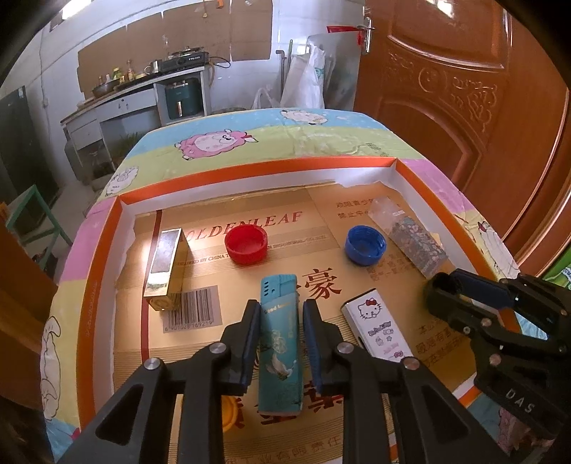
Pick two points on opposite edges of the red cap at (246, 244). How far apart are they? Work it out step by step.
True size ≈ 3.2 cm
Edges: (246, 223), (246, 266)
Size in pixels = 266 − 223 = 43 px
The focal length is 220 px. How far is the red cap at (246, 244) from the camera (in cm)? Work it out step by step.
Distance from the camera = focal length × true size ÷ size in pixels = 220 × 3.2 ÷ 43 = 16.4 cm
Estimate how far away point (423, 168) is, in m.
0.282
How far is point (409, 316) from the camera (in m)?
0.129
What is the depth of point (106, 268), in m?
0.131
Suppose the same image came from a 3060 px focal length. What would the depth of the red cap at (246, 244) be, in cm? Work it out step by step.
Distance from the camera = focal length × true size ÷ size in pixels = 3060 × 3.2 ÷ 43 = 227.7 cm
